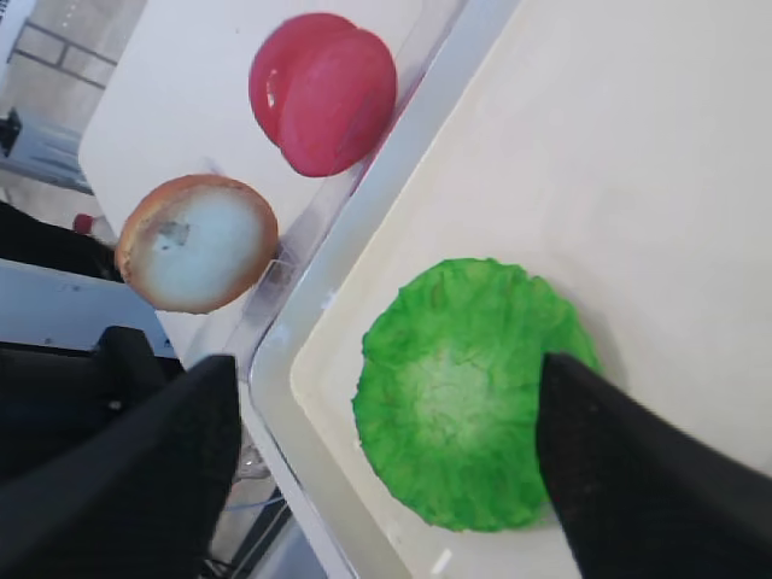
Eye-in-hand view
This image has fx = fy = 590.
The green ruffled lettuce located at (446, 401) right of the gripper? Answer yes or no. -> Yes.
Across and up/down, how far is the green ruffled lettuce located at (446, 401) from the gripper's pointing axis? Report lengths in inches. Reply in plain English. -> The in-plane displacement from the gripper axis to the green ruffled lettuce located at (446, 401) amounts to 1.1 inches right and 3.5 inches down.
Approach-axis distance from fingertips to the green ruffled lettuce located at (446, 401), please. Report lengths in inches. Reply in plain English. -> The remaining forward travel before the fingers are even with the green ruffled lettuce located at (446, 401) is 5.0 inches.
